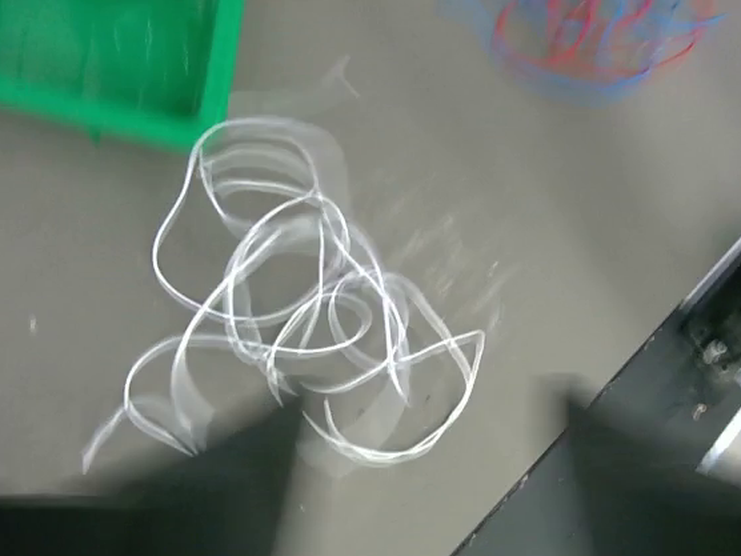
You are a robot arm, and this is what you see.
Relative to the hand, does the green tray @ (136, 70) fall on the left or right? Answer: Left
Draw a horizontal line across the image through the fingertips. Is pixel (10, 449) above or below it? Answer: Below
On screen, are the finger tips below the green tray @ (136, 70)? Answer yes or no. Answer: Yes
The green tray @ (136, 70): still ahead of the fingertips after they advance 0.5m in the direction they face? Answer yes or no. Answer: No
